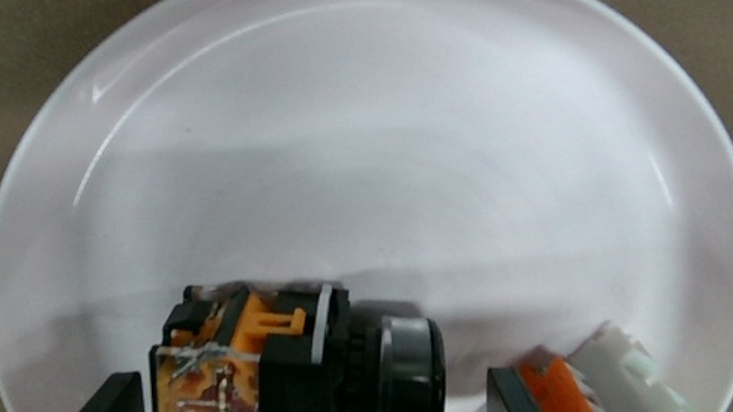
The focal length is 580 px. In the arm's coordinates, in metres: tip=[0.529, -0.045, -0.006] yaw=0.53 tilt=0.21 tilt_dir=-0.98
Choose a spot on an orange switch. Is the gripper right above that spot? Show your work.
Orange switch: at (298, 372)
Going straight down, the gripper lands at: (315, 379)
Offset right in the picture ~ -0.003 m
Offset up in the picture ~ 0.025 m
Picture right, in the arm's axes = (cos(yaw), sin(yaw)) = (cos(0.53), sin(0.53)) = (0.863, 0.506)
Picture up, in the arm's axes = (-sin(yaw), cos(yaw)) = (-0.506, 0.863)
Move = offset right * picture right + offset up * picture up = -0.003 * (0.863, 0.506) + 0.025 * (-0.506, 0.863) = (-0.015, 0.020) m
Target = tip + move = (0.529, -0.045) + (-0.015, 0.020) = (0.514, -0.025) m
Length of the move = sqrt((-0.015)**2 + 0.020**2) = 0.025 m
Lined up (within 0.02 m)? 0.025 >= 0.02, so no
